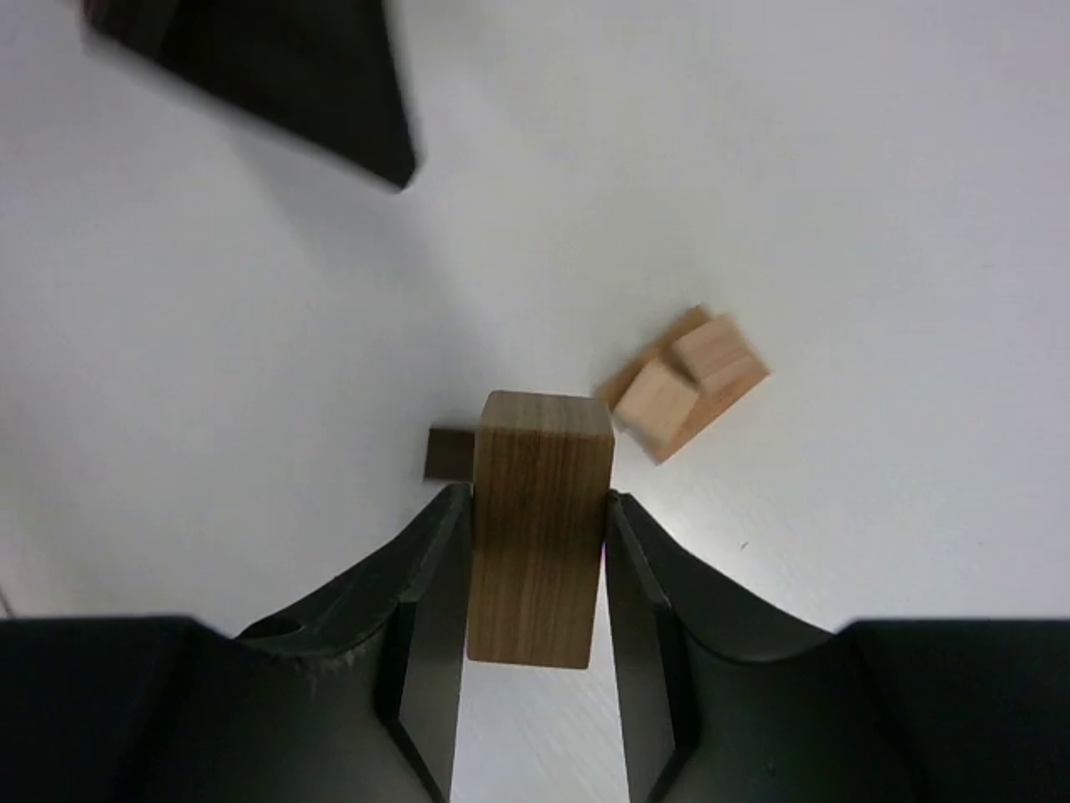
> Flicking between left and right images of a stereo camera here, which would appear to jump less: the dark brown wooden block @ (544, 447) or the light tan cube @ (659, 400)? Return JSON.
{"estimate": "the light tan cube"}
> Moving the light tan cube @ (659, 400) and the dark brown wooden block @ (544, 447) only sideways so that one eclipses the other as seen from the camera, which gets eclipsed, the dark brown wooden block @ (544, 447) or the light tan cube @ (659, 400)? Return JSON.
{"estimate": "the light tan cube"}
